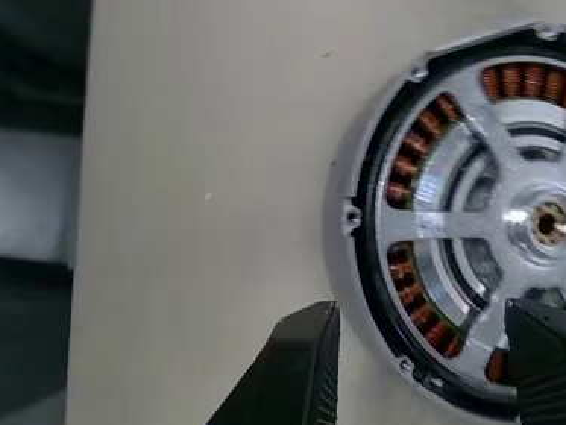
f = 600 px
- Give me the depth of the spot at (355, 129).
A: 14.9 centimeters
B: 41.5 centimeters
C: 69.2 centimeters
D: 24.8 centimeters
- A
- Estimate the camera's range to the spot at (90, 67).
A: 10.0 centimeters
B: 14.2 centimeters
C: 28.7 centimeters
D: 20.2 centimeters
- B
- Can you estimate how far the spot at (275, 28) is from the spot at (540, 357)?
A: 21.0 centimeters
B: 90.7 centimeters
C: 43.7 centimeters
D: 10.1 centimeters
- D
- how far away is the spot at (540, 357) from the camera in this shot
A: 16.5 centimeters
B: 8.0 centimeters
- B
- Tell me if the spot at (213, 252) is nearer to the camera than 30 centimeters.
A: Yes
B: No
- A
